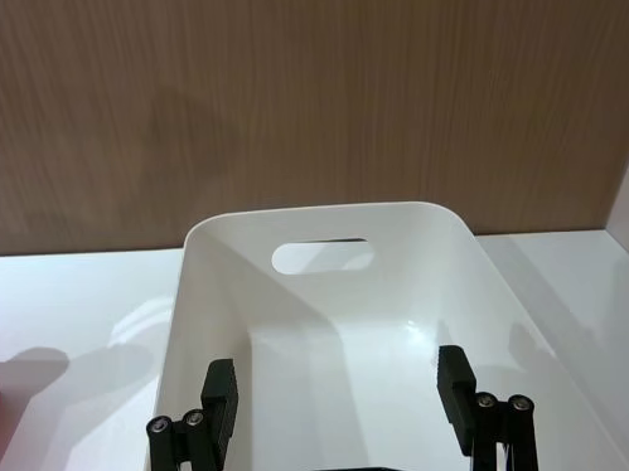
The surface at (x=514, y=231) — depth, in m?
0.542 meters.

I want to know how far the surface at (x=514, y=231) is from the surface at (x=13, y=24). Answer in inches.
20.2 inches.

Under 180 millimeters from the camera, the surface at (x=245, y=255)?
Nope.

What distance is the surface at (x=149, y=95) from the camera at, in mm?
433 millimeters.

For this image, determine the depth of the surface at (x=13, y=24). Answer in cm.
39.4 centimeters.

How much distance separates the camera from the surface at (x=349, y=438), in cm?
34.3 centimeters.

